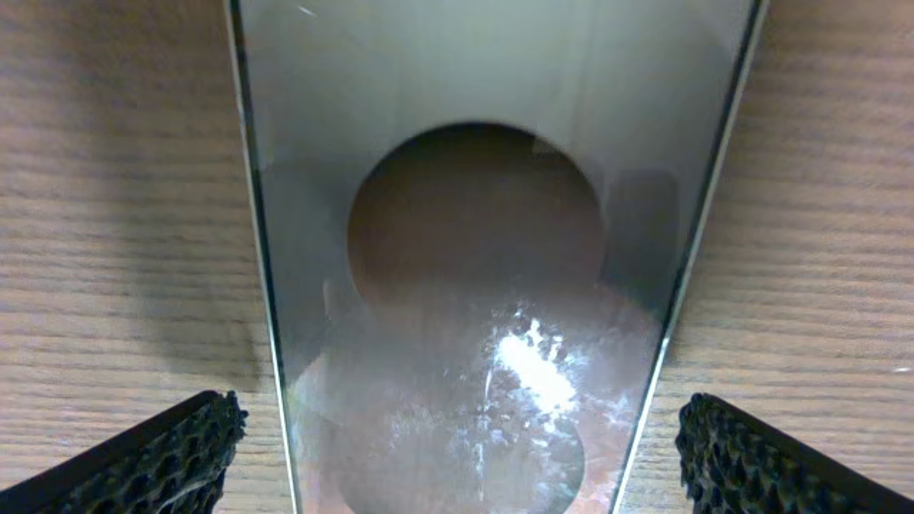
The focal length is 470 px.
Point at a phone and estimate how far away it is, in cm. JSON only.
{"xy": [487, 136], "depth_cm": 8.1}
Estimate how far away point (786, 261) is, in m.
0.094
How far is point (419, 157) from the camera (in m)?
0.082
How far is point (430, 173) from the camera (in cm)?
8.4
